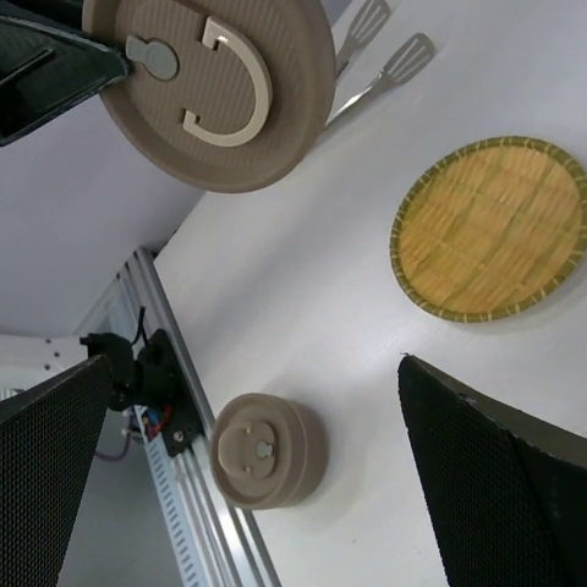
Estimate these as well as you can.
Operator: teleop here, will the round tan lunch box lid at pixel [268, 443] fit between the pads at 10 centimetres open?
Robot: No
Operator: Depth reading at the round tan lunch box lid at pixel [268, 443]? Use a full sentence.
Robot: Measured from the camera, the round tan lunch box lid at pixel [268, 443] is 47.5 centimetres away.
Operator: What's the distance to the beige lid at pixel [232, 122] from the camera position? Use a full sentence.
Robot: The beige lid at pixel [232, 122] has a depth from the camera of 23.0 centimetres.
